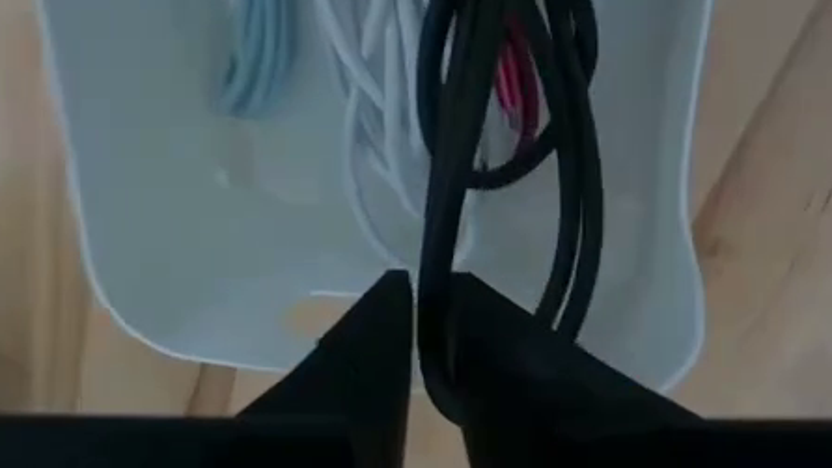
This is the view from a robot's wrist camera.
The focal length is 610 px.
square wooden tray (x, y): Square wooden tray not found.
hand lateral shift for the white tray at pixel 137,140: Left: 73 millimeters.
